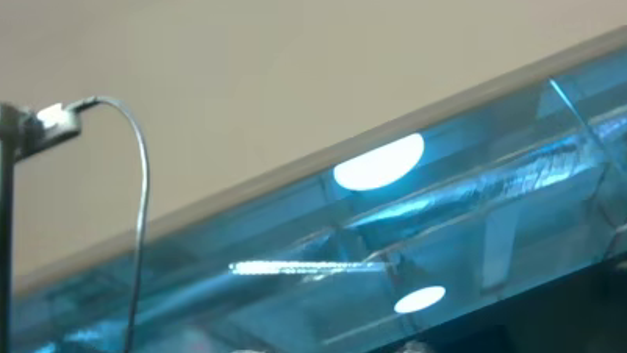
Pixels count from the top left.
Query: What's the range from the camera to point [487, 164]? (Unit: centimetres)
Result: The camera is 257.9 centimetres from point [487, 164].
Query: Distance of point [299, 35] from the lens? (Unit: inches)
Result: I'd estimate 68.1 inches.
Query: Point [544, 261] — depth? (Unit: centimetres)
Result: It's about 313.2 centimetres away.
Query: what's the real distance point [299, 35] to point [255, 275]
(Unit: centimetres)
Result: Around 162.4 centimetres, point to point.
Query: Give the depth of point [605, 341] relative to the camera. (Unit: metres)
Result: Its depth is about 3.036 metres.
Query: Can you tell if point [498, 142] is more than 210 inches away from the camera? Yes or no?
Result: no
